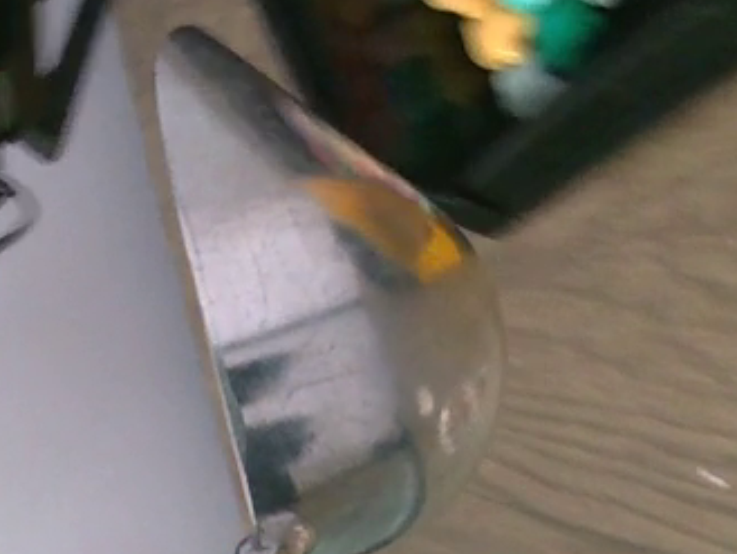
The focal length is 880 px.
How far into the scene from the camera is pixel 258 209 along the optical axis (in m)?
0.104

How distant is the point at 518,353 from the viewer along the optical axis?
345 mm

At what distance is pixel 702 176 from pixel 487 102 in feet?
0.245

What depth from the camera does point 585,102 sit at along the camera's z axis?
237 mm

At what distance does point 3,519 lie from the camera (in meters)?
0.568

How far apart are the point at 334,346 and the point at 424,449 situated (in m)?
0.018

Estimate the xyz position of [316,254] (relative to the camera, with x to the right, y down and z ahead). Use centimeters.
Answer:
(-0.6, -0.2, 10.2)

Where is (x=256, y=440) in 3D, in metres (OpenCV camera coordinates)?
(-0.013, 0.019, 0.098)

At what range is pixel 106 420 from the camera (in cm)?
61.2

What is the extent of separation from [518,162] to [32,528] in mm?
471

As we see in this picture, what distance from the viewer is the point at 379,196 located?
0.362ft

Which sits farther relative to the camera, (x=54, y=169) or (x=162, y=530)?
(x=162, y=530)

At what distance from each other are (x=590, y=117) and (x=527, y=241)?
92mm

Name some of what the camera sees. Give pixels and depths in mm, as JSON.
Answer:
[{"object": "scoop", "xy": [325, 359], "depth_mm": 100}]

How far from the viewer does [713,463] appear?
28.8cm

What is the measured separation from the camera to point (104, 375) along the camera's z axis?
0.611 metres

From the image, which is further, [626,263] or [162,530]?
[162,530]
